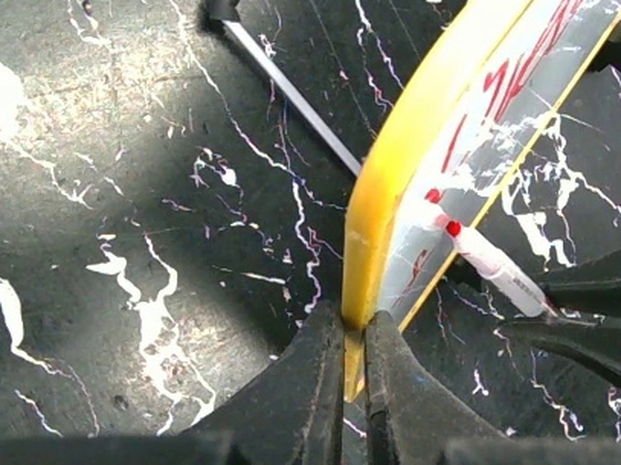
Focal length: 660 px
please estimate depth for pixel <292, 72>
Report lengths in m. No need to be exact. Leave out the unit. 0.28
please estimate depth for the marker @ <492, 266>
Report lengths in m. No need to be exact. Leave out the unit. 0.23
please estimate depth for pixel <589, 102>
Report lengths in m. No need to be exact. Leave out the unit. 0.35
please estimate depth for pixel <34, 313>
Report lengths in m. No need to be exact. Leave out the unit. 0.24
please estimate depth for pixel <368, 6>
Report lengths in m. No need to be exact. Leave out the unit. 0.29
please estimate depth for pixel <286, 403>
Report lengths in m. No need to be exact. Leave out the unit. 0.09
